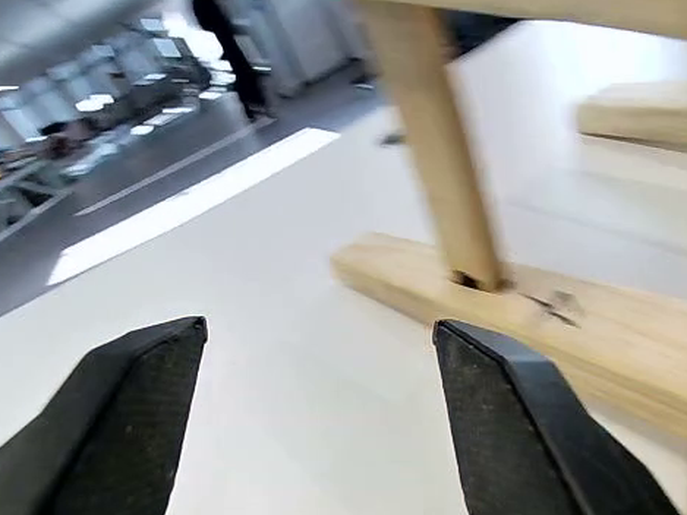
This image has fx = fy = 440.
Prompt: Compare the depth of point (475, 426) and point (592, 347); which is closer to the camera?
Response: Going with point (475, 426).

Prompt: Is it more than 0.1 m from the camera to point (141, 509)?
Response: nope

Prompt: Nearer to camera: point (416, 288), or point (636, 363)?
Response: Looks like point (636, 363).

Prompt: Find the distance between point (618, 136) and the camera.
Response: Depth: 0.332 m.

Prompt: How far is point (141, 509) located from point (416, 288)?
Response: Straight line: 0.178 m.

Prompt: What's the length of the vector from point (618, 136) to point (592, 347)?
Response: About 0.237 m.

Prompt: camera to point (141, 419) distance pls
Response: The camera is 0.068 m from point (141, 419).

